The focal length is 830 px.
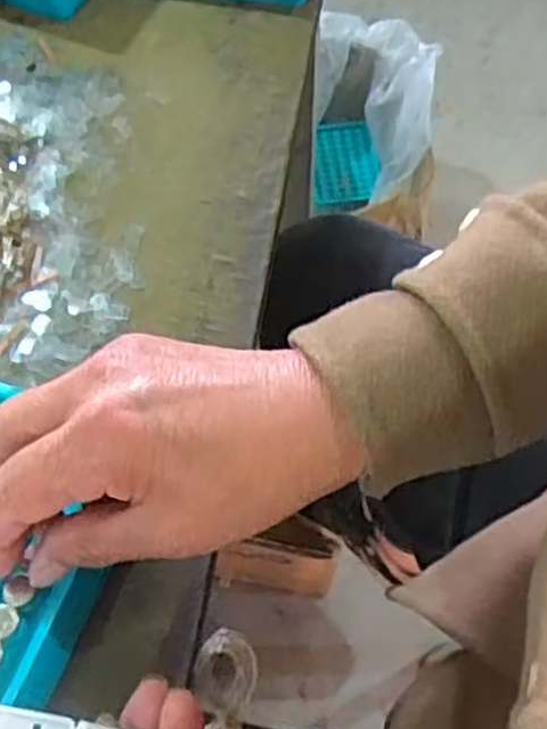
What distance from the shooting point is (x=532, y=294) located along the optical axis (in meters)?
0.276

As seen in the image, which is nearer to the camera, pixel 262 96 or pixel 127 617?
pixel 127 617

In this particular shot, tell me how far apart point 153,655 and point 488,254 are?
0.644 ft

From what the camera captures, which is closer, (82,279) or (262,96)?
(82,279)

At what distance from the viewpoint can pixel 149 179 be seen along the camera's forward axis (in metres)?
0.437

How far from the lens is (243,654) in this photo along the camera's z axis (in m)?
0.324

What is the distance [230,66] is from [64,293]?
6.97 inches

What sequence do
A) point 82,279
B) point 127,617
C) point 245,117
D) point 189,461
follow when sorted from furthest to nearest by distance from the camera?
point 245,117 > point 82,279 > point 127,617 > point 189,461

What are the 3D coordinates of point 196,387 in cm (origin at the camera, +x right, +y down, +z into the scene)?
(-2.5, 0.7, 26.8)

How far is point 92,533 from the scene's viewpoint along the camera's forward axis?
0.918 feet

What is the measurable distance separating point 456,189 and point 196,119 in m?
0.970

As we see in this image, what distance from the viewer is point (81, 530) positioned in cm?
28.1

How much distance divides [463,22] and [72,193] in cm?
126.7

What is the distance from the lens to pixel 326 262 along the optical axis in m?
0.534

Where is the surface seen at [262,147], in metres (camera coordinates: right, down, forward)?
(-0.006, -0.119, 0.446)

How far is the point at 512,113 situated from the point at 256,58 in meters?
1.067

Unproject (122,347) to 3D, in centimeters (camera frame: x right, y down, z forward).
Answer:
(-5.1, -0.6, 27.6)

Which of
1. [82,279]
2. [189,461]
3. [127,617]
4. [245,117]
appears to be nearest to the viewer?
[189,461]

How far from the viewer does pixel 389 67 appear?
1.057 m

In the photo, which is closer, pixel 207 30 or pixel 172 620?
pixel 172 620

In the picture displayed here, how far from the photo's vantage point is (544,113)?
142.7 cm

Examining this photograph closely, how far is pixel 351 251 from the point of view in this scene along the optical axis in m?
0.529

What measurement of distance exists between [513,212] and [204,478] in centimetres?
14.6
